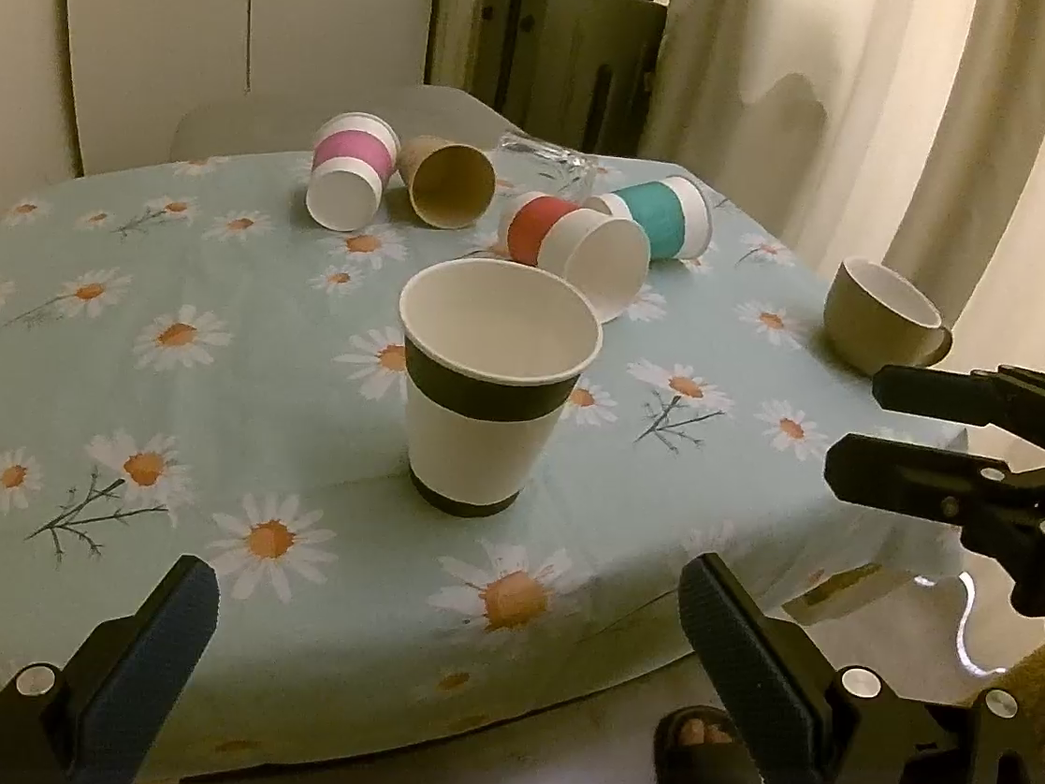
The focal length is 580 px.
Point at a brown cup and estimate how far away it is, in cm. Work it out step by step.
Position in the image: (447, 180)
Edges: (406, 182), (495, 182)
Span in the image = 495 - 406 = 89 px
Physical span ≈ 7.0 cm
Depth = focal length × physical span / span in the image = 580 × 7.0 / 89 = 45.6 cm
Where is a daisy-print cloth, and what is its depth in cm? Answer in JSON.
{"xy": [123, 355], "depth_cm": 29.5}
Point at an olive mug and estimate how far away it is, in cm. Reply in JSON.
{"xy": [882, 318], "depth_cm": 33.7}
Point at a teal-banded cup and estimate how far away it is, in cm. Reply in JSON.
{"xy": [665, 220], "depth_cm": 40.6}
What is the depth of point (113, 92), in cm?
118.9
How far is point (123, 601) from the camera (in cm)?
19.4
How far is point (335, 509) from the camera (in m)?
0.24
